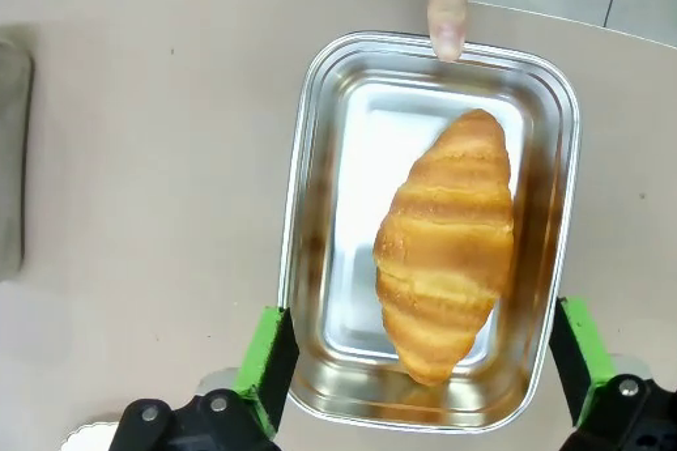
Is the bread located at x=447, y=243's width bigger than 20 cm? no
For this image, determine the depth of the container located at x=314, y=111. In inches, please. 8.3 in
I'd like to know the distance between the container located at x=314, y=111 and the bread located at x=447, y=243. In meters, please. 0.086 m
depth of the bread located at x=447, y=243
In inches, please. 8.5 in
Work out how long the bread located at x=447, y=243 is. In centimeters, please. 13.4 cm
